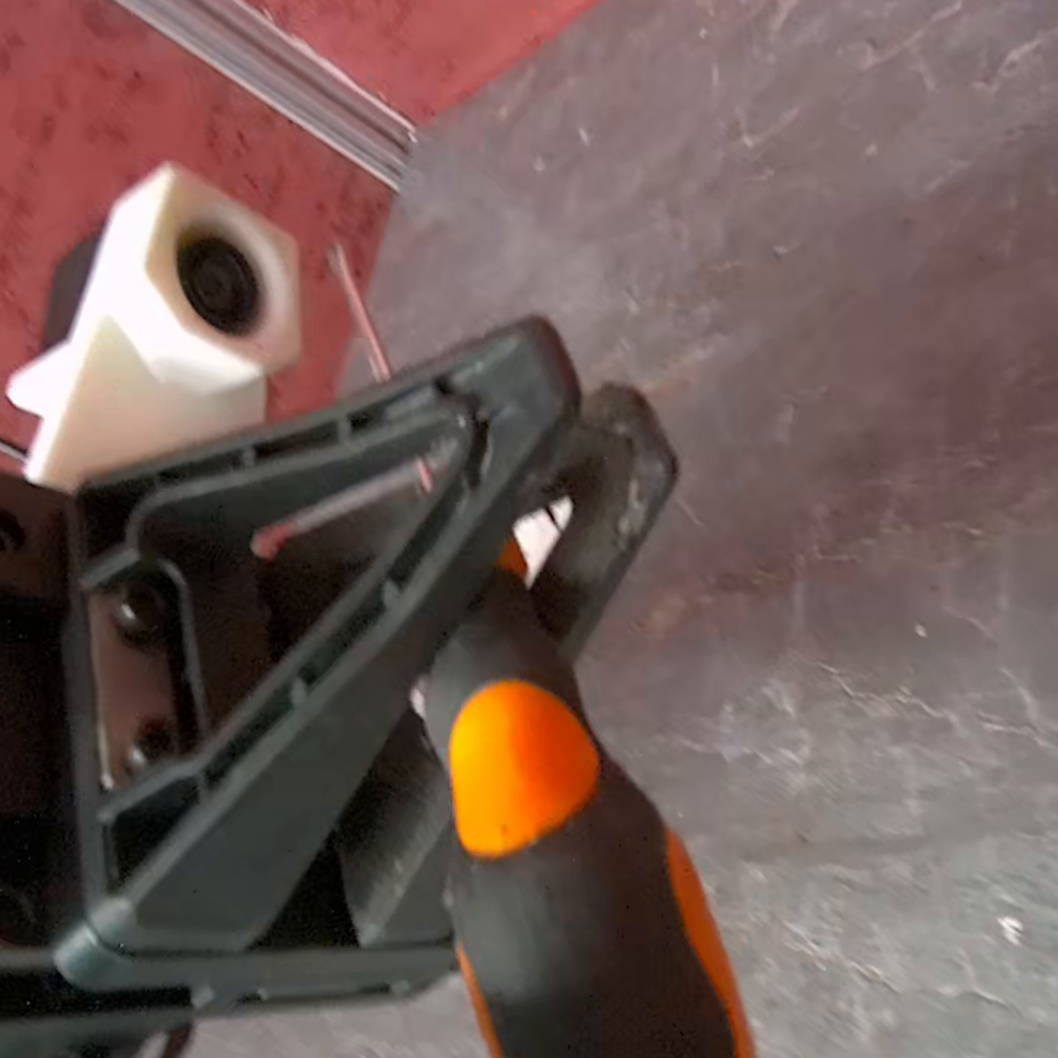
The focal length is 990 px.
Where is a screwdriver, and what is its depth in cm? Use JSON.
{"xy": [596, 946], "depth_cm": 9.2}
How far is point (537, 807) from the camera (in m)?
0.100
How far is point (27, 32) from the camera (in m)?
0.658
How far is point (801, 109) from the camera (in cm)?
40.4
